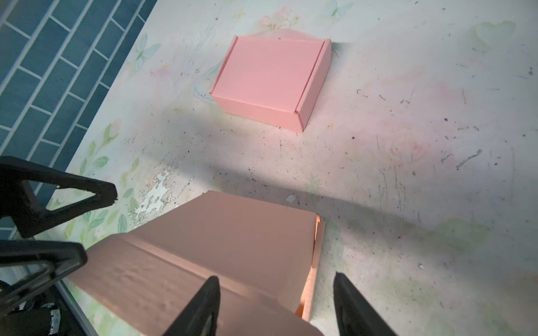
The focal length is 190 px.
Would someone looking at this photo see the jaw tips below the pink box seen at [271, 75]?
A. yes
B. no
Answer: A. yes
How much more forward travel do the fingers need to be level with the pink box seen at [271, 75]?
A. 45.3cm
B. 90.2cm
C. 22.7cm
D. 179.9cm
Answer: C. 22.7cm
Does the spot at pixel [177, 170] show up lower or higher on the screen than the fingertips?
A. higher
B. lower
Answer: A. higher
